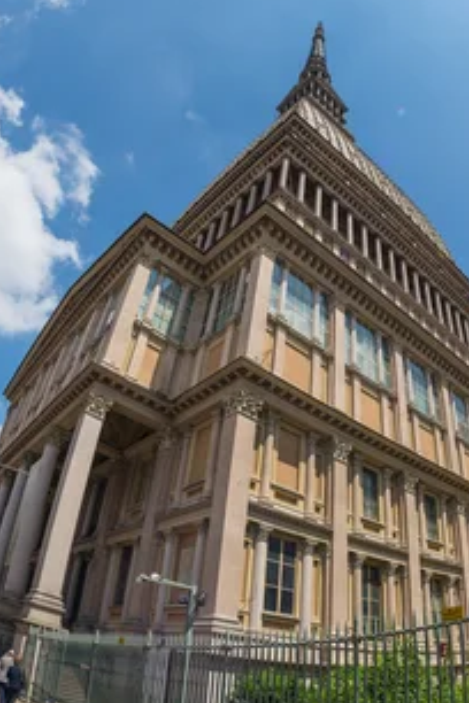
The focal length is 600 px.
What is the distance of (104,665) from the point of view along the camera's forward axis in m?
16.1

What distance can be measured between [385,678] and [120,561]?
18987 mm

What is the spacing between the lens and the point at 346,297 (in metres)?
27.2

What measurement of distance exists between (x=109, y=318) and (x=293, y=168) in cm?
1114

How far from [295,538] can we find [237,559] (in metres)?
3.03

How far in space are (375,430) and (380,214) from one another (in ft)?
44.4

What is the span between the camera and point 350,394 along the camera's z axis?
25361mm

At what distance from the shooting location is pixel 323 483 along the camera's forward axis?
23.2m

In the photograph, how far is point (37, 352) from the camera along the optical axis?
145ft

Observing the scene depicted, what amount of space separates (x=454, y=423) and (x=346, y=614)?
13265 mm

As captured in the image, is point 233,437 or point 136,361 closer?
point 233,437

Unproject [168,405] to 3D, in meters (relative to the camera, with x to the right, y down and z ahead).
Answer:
(-2.41, 1.98, 24.42)

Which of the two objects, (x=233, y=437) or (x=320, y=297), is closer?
(x=233, y=437)

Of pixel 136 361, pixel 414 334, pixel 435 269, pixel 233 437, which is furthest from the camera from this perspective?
pixel 435 269

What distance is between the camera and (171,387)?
25349mm

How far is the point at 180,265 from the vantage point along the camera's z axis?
89.1ft

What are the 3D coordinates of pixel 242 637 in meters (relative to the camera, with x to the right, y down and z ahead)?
(0.38, 7.99, 18.12)

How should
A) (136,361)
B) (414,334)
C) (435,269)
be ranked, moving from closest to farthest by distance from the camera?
(136,361) → (414,334) → (435,269)

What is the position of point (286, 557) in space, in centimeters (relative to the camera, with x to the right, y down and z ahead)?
(190, 690, 2127)

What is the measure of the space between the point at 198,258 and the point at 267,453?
10023mm

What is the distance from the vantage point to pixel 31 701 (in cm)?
2041

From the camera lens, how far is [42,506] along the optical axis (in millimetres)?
27105
